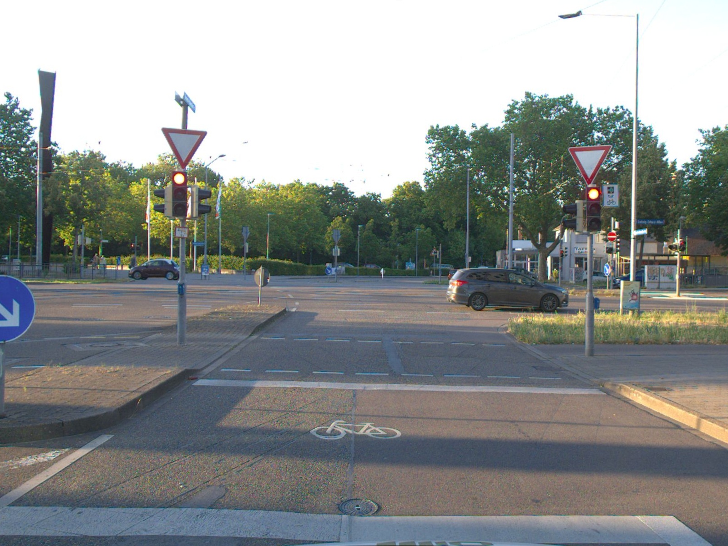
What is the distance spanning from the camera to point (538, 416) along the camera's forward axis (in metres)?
8.01

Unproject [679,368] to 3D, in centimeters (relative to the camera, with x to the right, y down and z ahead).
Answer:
(517, 149, 1181)

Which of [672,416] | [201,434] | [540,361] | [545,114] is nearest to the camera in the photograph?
[201,434]

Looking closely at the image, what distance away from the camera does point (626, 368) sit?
476 inches

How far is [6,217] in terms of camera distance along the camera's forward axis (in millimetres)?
69791

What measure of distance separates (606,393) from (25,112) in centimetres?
7491

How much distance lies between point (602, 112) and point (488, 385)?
63961 mm

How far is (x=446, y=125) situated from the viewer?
223 feet

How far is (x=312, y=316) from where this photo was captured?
22.3 m

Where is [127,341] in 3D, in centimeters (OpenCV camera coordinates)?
(-479, 131, 1511)

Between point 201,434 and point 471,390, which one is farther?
point 471,390

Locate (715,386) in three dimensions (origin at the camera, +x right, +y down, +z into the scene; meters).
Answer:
(4.66, 1.45, 9.57)

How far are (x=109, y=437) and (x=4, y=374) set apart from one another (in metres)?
4.92

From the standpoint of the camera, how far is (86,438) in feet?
22.1

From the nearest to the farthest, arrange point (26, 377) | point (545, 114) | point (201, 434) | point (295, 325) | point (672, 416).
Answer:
1. point (201, 434)
2. point (672, 416)
3. point (26, 377)
4. point (295, 325)
5. point (545, 114)

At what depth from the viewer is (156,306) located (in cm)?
2523

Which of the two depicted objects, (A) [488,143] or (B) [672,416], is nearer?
(B) [672,416]

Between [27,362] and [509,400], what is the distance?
777cm

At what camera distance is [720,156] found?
216ft

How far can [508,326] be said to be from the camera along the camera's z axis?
20172 millimetres

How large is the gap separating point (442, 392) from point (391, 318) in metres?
12.6

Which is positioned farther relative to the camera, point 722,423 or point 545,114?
point 545,114

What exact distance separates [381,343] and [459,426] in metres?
7.90
